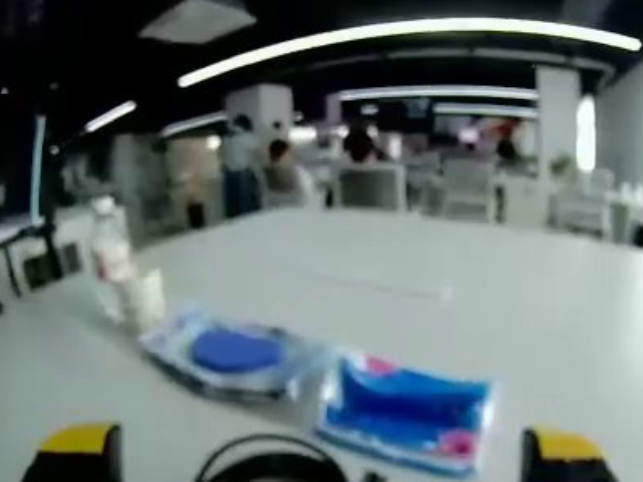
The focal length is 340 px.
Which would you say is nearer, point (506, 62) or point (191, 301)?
point (191, 301)

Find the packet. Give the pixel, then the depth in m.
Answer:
[407, 413], 0.238 m

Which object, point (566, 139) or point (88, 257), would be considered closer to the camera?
point (88, 257)

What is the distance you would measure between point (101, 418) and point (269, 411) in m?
0.164

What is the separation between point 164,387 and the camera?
0.293 m

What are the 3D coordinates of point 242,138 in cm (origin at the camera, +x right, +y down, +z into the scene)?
(-86.8, -115.5, 364.0)

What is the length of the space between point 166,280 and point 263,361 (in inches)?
14.27

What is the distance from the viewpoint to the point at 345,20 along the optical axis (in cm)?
355.5

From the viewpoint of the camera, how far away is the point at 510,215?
8.966 feet

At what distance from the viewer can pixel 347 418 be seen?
242 mm

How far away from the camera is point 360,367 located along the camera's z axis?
0.274 metres

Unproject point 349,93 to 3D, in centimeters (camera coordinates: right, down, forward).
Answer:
(48.6, -264.3, 570.9)

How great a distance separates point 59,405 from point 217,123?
19.111 feet

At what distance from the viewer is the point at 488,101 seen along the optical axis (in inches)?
197.85

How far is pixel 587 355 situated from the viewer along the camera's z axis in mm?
297

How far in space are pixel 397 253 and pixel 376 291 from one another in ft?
0.694

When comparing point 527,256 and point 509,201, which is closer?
point 527,256

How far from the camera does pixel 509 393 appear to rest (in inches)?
10.37
